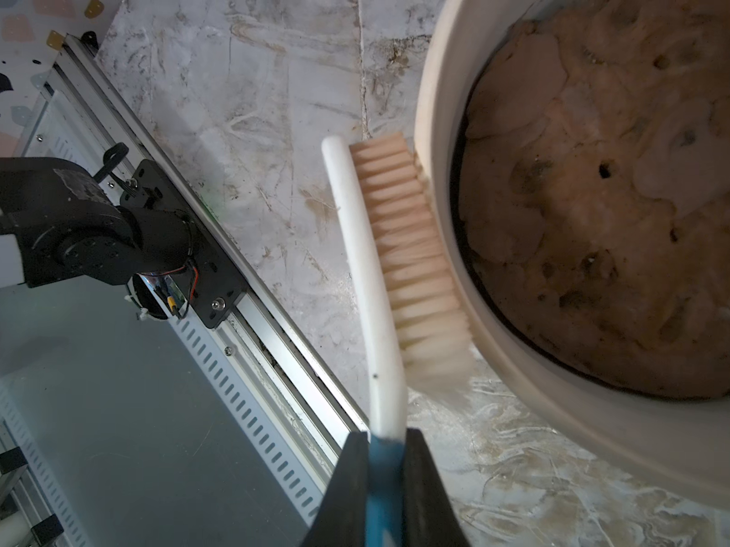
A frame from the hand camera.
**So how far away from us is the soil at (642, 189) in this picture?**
12.6cm

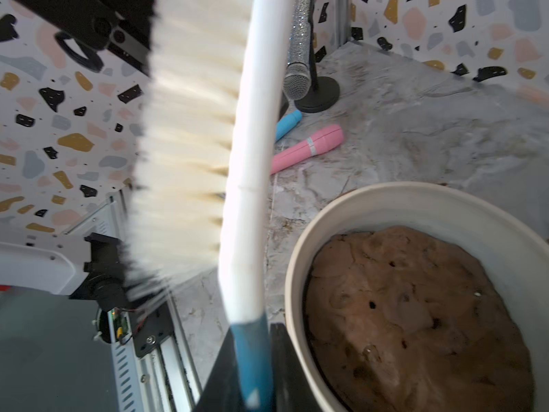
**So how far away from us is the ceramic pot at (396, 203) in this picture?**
25.2cm

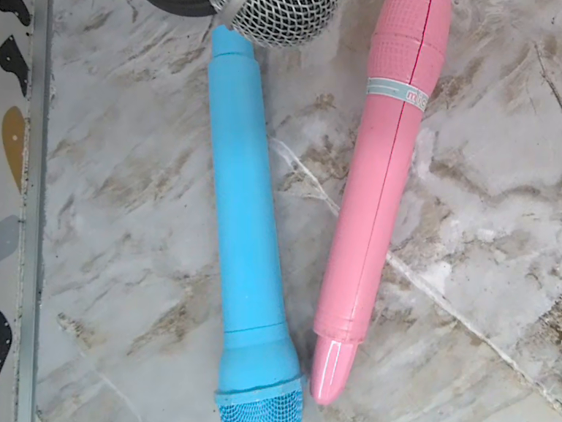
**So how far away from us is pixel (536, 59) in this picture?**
27.9cm

